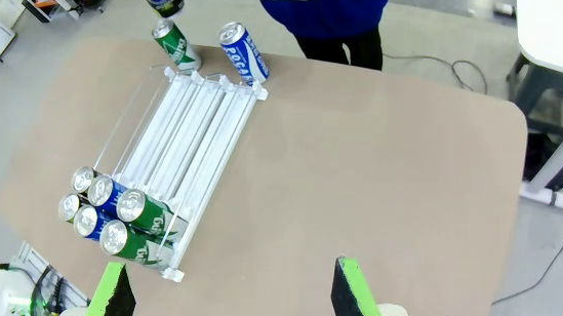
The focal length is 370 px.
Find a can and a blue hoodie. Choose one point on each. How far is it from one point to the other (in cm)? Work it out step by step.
Can: at (236, 41), depth: about 61.5 cm
Blue hoodie: at (348, 10), depth: about 88.0 cm
Gap in the image plane: about 32.8 cm
Depth gap = 88.0 - 61.5 = 26.5 cm
Total distance = sqrt(gap in the image plane^2 + depth gap^2) = sqrt(32.8^2 + 26.5^2) = 42.2 cm
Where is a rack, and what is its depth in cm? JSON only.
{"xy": [168, 149], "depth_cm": 72.5}
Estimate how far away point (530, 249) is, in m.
1.074
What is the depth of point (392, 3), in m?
1.763
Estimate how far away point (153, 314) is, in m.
0.596
